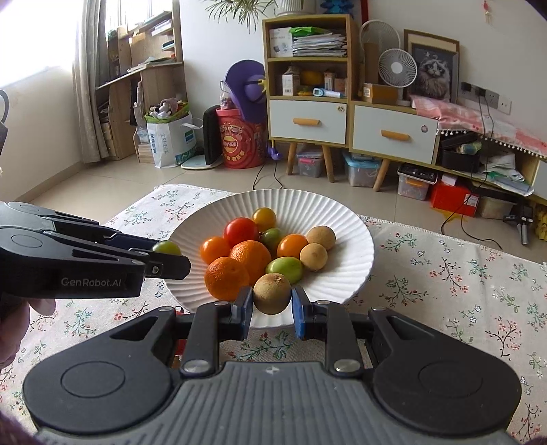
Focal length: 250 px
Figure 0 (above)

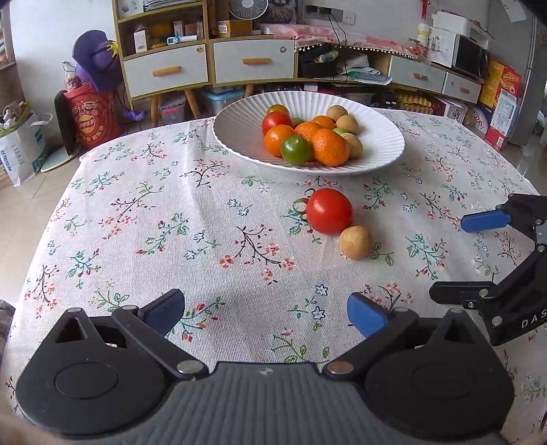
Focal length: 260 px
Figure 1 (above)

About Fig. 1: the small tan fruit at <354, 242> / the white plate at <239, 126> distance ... 183 mm
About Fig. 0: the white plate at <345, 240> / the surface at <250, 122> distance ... 1112 mm
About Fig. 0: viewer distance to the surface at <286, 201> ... 316 mm
